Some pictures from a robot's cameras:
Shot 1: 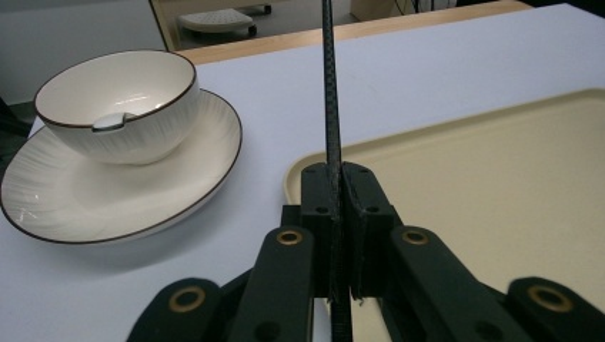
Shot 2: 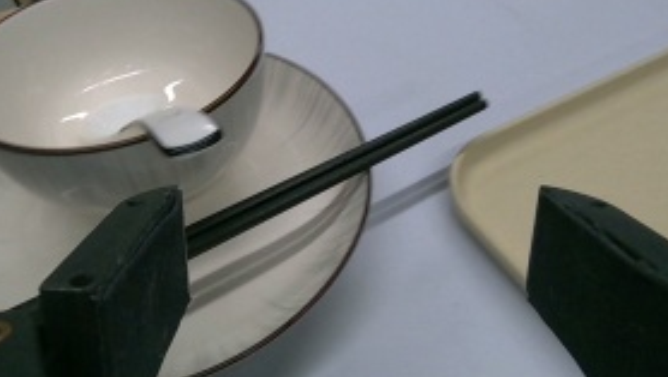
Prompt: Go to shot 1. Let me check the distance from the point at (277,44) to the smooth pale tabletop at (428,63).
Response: 8.6 inches.

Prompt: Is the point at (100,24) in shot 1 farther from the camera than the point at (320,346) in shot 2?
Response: Yes.

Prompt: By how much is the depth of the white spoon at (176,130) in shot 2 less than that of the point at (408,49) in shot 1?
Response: 11.1 inches.

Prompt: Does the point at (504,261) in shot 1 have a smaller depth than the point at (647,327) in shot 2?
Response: No.

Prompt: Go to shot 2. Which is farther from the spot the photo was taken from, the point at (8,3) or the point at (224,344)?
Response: The point at (8,3).

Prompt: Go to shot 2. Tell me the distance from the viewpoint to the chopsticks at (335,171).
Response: 7.9 inches.

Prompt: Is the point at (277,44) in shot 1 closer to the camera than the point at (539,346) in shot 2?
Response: No.

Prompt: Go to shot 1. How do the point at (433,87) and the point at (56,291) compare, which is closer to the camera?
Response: The point at (56,291).

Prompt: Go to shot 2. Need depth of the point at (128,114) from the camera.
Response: 9.4 inches.

